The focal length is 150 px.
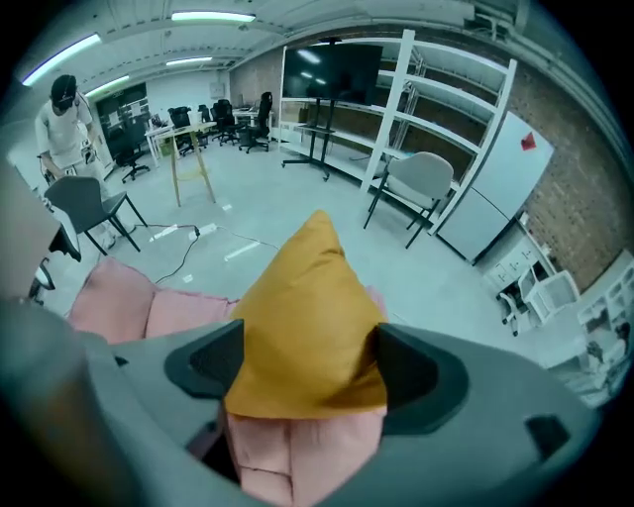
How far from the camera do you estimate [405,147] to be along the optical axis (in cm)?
159.3

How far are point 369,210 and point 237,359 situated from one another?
5.493 ft

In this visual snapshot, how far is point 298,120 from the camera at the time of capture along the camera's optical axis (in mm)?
2067

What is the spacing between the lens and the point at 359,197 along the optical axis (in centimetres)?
170.2

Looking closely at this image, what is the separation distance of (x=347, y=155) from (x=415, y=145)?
1094mm

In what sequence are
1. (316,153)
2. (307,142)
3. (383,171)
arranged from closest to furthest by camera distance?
(383,171), (316,153), (307,142)

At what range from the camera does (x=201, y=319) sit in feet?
1.019

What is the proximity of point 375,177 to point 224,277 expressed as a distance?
2.120 m

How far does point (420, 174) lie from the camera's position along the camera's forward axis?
753 mm

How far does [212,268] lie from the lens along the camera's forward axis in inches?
34.97

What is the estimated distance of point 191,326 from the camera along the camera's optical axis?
29.2 cm

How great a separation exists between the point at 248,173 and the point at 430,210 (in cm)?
213.5

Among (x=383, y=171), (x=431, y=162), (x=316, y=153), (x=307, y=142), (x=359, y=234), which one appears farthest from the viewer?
(x=307, y=142)

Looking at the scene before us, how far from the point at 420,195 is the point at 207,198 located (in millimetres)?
1986

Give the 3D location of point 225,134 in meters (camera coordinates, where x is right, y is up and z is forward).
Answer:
(-2.303, 3.309, 3.164)

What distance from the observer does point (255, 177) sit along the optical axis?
176.7cm

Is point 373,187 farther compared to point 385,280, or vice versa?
point 373,187

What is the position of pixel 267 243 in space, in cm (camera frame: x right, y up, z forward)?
(-30.2, 7.8, 108.6)

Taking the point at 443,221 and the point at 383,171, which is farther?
the point at 383,171

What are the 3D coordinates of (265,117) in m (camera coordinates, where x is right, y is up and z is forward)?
(-0.801, 2.564, 2.177)

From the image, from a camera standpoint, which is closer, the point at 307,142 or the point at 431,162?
the point at 431,162

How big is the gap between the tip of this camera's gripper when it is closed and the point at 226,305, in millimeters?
332

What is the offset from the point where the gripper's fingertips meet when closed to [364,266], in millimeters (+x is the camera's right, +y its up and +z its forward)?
(407, -43, 935)

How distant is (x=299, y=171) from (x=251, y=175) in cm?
68.2

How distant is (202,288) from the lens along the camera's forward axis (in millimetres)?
793

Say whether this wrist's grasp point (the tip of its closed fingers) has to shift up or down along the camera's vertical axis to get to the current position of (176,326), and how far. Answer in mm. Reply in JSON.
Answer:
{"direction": "down", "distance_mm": 130}

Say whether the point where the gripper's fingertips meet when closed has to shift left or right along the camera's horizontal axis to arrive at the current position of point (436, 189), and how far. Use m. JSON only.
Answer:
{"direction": "right", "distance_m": 0.850}
